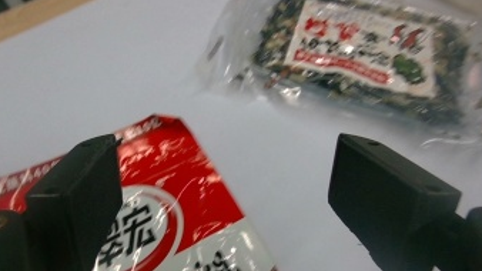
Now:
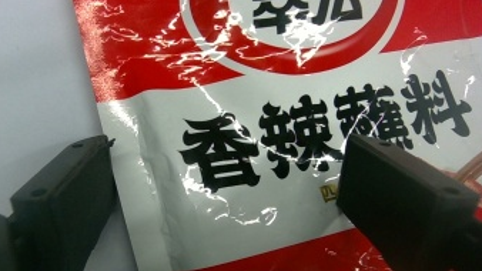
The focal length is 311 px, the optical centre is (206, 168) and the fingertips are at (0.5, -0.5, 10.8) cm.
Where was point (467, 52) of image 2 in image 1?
[233, 232]
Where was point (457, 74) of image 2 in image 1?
[226, 250]
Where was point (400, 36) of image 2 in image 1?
[186, 240]
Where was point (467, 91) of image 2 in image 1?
[234, 260]
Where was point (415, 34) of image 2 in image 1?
[195, 235]
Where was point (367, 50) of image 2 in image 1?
[164, 257]
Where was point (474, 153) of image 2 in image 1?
out of view
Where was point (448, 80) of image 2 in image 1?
[222, 256]
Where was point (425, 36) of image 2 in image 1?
[202, 234]
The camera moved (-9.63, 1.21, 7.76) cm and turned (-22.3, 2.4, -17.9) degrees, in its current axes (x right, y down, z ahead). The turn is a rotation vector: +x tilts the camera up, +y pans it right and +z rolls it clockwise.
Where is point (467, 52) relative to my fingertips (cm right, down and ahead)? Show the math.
Match in image 1: (233, 232)
Lens distortion: small
With the camera's turn undone = (233, 232) rotated by (22.3, -2.4, 17.9) degrees = (218, 115)
Parallax in x = 218 - 467 = -249 px
Pixels from centre = 218 - 206 = 12 px
Depth = (focal length · move right - pixels from centre · move ahead) / parallax = (311 · (-9.63) - 12 · 7.76) / (-249) = (-2994.93 - 93.12) / (-249) = -3088.05 / (-249) = 12.4 cm
Right of the camera = (x - centre x) · depth / focal length = (467 - 206) · 12.4 / 311 = 10.4 cm
Down from the camera = (y - centre y) · depth / focal length = (52 - 168) · 12.4 / 311 = -4.6 cm
From the fingertips = (right, down, depth) - fingertips = (10.4, -4.6, 12.4) - (0.5, -0.5, 10.8) = (9.9, -4.1, 1.6) cm
Is that point where the fingertips would close? no
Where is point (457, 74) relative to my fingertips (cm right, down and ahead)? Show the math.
Match in image 1: (226, 250)
Lens distortion: small
With the camera's turn undone = (226, 250) rotated by (22.3, -2.4, 17.9) degrees = (206, 129)
Parallax in x = 206 - 457 = -251 px
Pixels from centre = 206 - 206 = 0 px
Depth = (focal length · move right - pixels from centre · move ahead) / parallax = (311 · (-9.63) - 0 · 7.76) / (-251) = (-2994.93 - 0) / (-251) = -2994.93 / (-251) = 11.9 cm
Right of the camera = (x - centre x) · depth / focal length = (457 - 206) · 11.9 / 311 = 9.6 cm
Down from the camera = (y - centre y) · depth / focal length = (74 - 168) · 11.9 / 311 = -3.6 cm
From the fingertips = (right, down, depth) - fingertips = (9.6, -3.6, 11.9) - (0.5, -0.5, 10.8) = (9.1, -3.1, 1.1) cm
Is that point where the fingertips would close? no
